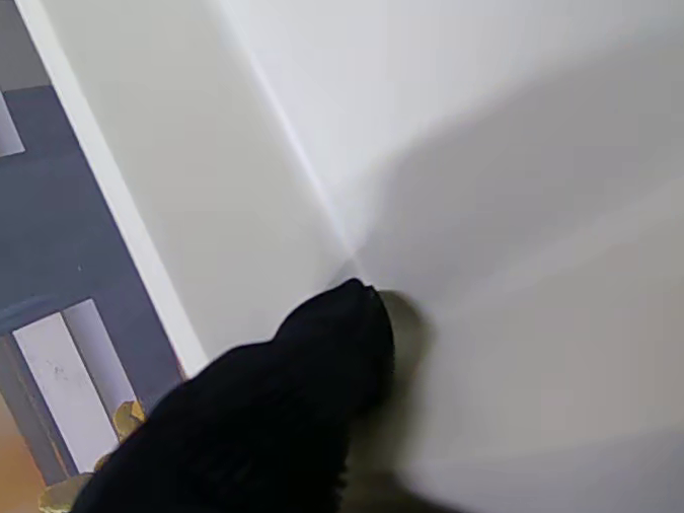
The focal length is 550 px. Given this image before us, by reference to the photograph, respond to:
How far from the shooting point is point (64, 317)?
28.9cm

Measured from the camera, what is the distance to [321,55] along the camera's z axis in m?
0.13

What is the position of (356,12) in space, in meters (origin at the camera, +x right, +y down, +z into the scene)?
(0.003, -0.052, 0.124)

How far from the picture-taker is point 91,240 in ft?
0.99

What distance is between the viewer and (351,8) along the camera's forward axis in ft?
0.41

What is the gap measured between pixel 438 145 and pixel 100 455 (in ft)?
0.88

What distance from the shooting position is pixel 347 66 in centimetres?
12.7

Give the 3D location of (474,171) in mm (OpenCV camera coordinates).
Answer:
(27, -17, 115)

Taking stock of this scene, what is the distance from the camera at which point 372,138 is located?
126 millimetres

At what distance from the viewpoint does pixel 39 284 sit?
0.929ft

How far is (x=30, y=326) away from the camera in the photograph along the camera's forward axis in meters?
0.28

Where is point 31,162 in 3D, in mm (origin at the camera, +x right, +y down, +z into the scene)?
(-161, -48, 286)

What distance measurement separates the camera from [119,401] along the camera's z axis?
303mm
